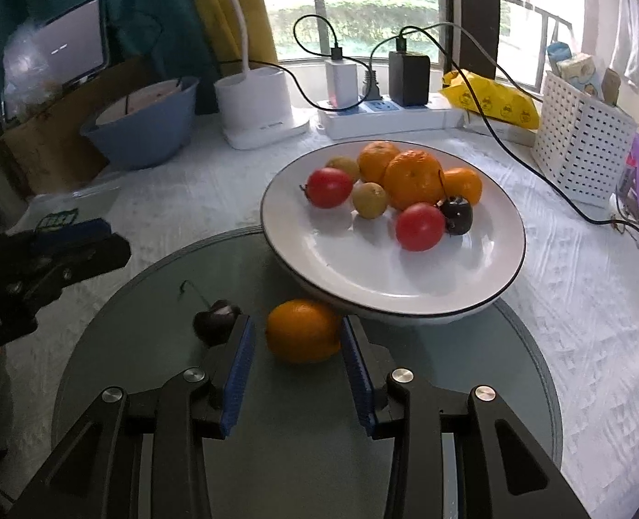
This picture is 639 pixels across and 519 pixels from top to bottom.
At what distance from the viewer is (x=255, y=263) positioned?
185 millimetres

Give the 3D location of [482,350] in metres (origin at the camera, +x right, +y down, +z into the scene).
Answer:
(0.092, 0.051, 0.133)

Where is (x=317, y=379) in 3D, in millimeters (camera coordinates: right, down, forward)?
(0, 60, 133)

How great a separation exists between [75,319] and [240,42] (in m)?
0.361

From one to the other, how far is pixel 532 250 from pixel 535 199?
7.6cm

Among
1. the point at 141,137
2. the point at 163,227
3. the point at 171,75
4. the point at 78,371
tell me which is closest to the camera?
the point at 78,371

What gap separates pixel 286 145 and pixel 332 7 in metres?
1.846

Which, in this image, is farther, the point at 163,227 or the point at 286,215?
the point at 163,227

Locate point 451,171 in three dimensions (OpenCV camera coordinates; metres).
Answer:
(0.099, -0.063, 0.185)

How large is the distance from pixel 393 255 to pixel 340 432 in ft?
0.356

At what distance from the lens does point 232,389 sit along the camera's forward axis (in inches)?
2.99

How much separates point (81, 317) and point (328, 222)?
208 millimetres

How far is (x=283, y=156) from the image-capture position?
0.279m

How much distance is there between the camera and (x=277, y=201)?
0.185 meters

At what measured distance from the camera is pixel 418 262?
0.169 meters

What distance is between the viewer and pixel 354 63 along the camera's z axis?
255 millimetres

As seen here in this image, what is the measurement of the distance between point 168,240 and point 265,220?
4.02 inches

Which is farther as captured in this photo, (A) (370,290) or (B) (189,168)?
(B) (189,168)

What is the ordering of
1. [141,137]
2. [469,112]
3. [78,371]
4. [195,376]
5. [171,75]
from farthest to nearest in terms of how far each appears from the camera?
1. [171,75]
2. [469,112]
3. [141,137]
4. [78,371]
5. [195,376]

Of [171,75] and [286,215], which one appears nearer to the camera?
[286,215]

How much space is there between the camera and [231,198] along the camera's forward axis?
23.7 centimetres

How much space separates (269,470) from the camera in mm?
103

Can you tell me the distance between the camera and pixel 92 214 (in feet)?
0.790
